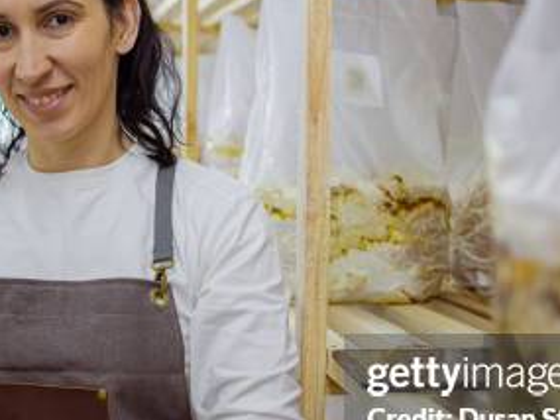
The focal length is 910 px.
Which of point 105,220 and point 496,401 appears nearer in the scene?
point 496,401

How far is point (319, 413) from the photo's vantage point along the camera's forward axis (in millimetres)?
1134

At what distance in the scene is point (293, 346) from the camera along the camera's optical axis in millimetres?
986

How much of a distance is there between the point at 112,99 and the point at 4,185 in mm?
169

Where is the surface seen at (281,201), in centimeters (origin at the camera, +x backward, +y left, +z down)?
(-150, 0, -1)

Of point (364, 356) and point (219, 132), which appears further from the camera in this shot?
point (219, 132)

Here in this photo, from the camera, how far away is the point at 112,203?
1.05 m

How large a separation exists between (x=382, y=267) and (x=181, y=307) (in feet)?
1.66

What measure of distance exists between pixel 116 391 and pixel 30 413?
3.8 inches

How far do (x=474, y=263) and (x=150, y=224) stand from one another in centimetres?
70

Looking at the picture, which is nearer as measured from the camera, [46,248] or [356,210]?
[46,248]

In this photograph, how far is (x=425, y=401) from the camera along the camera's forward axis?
0.79 metres

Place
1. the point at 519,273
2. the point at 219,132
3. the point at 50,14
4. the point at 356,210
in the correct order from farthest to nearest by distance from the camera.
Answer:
the point at 219,132, the point at 356,210, the point at 50,14, the point at 519,273

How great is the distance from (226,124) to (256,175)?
60 cm

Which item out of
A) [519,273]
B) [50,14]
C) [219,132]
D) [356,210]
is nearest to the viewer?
[519,273]

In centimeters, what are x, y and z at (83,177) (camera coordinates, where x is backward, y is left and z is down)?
(-107, 23, -4)

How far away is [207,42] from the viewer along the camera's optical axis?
324cm

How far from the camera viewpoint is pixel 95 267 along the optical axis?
101 cm

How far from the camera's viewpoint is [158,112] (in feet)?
3.83

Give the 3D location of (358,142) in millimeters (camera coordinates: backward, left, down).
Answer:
(-1439, -122, -106)

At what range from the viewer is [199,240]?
3.29ft

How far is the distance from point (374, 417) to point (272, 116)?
58 cm

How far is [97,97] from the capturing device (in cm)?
103
